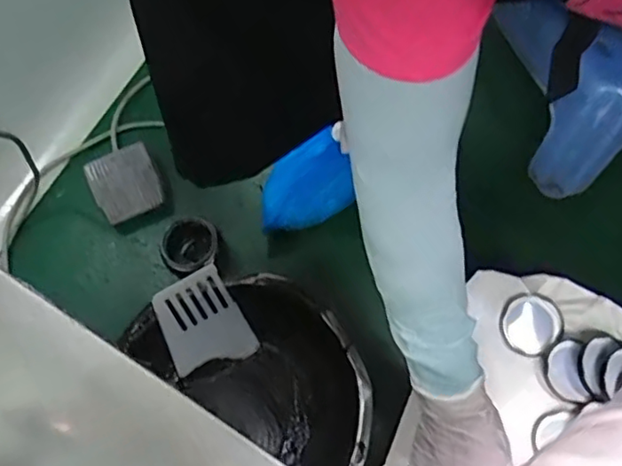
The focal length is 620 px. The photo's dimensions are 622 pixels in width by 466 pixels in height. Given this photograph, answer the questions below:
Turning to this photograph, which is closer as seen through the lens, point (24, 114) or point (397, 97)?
point (397, 97)

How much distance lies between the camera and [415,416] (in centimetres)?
62.0

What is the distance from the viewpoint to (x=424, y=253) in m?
0.399

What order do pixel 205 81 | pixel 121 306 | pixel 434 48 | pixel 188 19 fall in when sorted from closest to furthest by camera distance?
pixel 434 48 → pixel 188 19 → pixel 205 81 → pixel 121 306

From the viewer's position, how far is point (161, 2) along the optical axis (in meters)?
0.417

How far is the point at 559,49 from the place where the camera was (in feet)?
1.556

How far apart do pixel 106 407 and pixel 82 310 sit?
0.156 meters

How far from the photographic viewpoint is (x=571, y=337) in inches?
25.74

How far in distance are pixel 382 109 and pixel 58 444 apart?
400mm

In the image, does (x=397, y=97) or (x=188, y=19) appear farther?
(x=188, y=19)

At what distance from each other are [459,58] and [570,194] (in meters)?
0.466

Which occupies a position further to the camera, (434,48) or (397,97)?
(397,97)

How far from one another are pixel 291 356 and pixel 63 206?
0.329 m

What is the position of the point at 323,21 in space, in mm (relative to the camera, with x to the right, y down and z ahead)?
(10, -179, 525)

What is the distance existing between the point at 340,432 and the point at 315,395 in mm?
46

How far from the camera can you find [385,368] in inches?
25.72

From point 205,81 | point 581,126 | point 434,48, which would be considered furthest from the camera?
point 581,126

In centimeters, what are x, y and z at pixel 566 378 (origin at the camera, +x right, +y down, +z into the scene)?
(26.1, 14.9, 63.3)

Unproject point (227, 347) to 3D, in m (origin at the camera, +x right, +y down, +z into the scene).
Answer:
(-0.088, 0.121, 0.656)

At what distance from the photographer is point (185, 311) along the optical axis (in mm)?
628

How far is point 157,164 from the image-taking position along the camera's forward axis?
2.301 ft

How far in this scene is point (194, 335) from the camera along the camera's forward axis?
63.7cm

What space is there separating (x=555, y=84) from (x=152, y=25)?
315 mm
